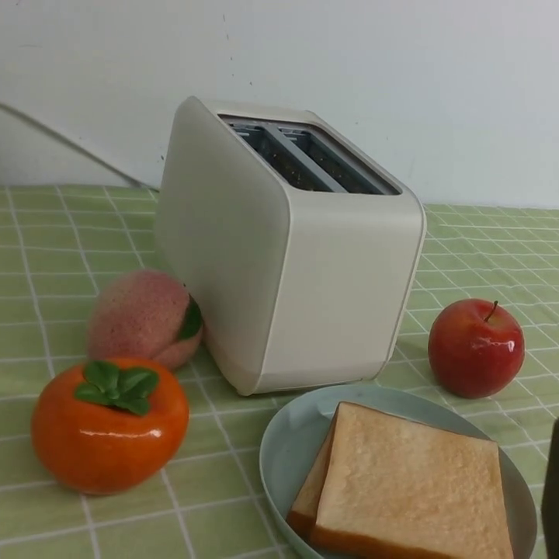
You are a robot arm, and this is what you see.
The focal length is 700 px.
Am I right that the apple located at (477, 335) is wider than 40 mm? Yes or no?
Answer: yes
The toast located at (411, 503) or the apple located at (477, 335), which one's closer?
Answer: I'd say the toast.
What's the camera's distance to the plate located at (297, 428)?
Answer: Estimated at 492 mm.
